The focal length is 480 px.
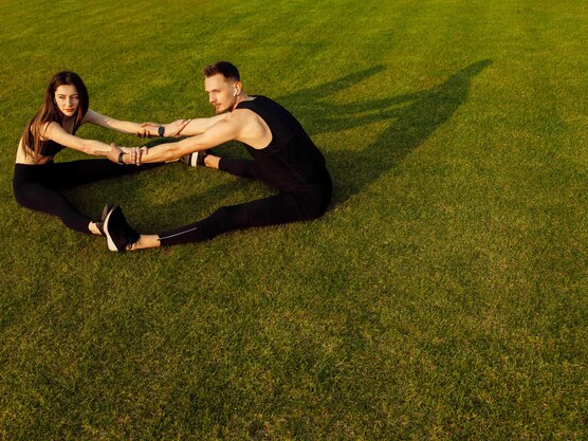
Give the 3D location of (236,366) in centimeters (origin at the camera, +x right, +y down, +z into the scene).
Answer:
(-39, 99, 323)

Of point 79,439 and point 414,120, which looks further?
point 414,120

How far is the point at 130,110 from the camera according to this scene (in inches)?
303

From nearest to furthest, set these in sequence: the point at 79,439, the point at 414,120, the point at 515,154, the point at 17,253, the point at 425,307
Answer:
the point at 79,439 → the point at 425,307 → the point at 17,253 → the point at 515,154 → the point at 414,120

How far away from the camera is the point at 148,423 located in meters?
2.87

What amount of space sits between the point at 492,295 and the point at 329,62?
722cm

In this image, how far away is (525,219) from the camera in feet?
15.5

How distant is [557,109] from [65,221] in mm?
6924

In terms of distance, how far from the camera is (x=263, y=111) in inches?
167

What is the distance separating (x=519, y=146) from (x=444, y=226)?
2.32m

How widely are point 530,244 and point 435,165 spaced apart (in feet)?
5.64

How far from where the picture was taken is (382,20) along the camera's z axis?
13.3 meters

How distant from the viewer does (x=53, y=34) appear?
12981mm

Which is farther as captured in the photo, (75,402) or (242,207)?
(242,207)

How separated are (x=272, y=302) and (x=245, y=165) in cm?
216

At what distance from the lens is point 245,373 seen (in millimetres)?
3174

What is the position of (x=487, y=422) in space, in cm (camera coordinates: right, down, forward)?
(115, 121, 288)

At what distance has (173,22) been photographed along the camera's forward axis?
45.3 feet

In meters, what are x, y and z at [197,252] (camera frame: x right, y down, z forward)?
(-0.89, 0.29, 4.34)

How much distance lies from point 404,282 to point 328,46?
8.51 meters

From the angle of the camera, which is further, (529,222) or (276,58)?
(276,58)

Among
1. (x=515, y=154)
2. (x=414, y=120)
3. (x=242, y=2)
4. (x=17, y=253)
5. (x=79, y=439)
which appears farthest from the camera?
(x=242, y=2)

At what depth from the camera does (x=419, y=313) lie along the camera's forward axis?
11.9 ft
